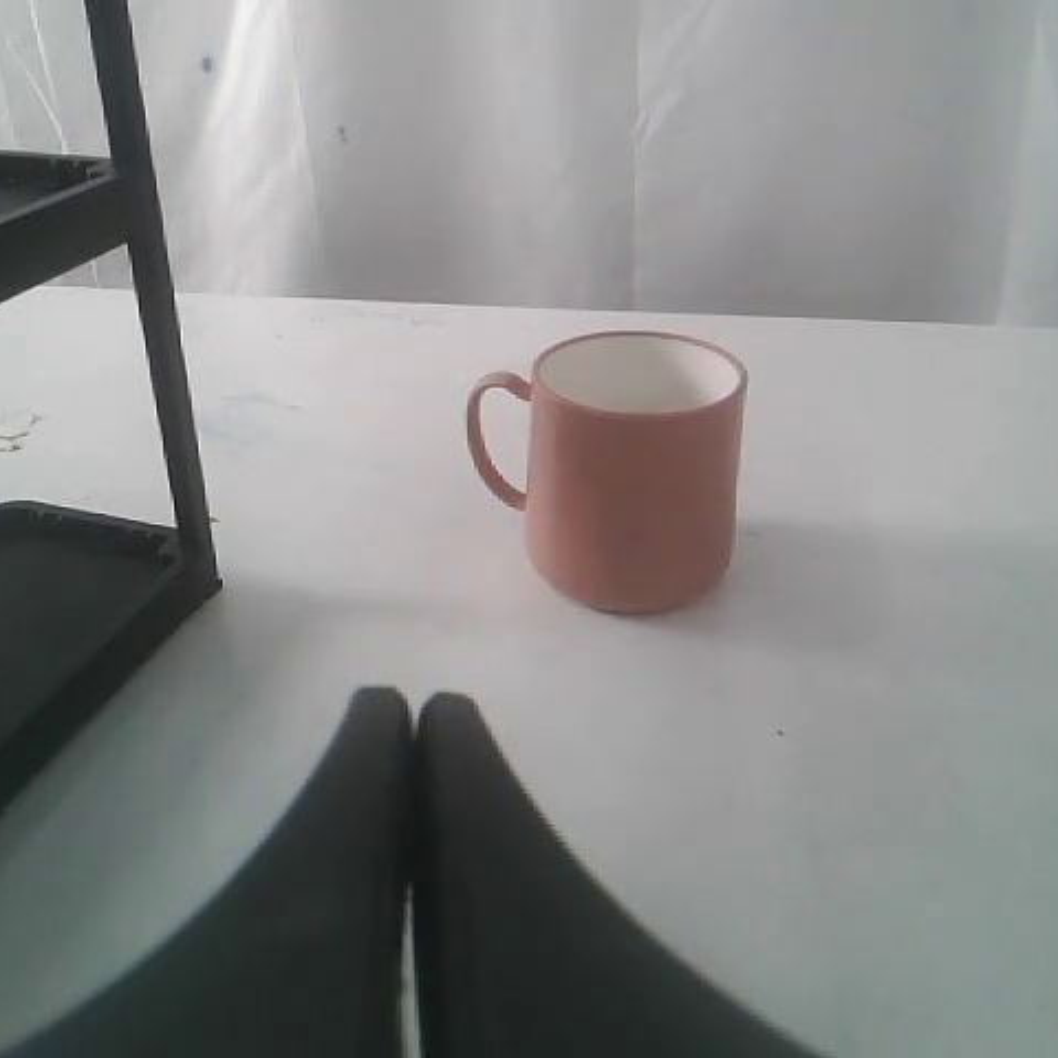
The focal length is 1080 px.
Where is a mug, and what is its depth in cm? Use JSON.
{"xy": [635, 474], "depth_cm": 39.9}
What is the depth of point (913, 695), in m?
0.39
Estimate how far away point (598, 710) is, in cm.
38.7
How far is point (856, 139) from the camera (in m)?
0.72
